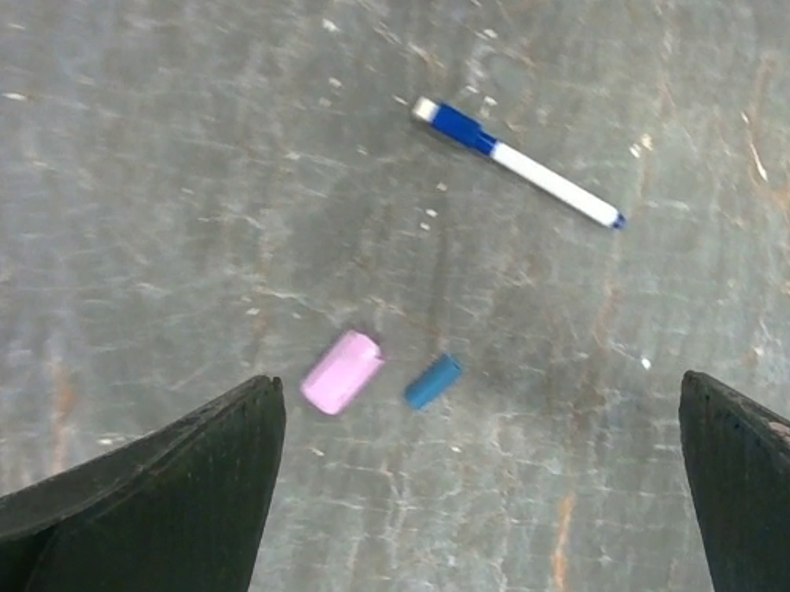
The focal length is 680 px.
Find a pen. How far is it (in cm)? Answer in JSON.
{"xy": [437, 113], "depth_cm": 31.5}
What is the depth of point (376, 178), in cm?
33.2
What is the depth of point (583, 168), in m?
0.333
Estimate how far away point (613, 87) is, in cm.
32.7
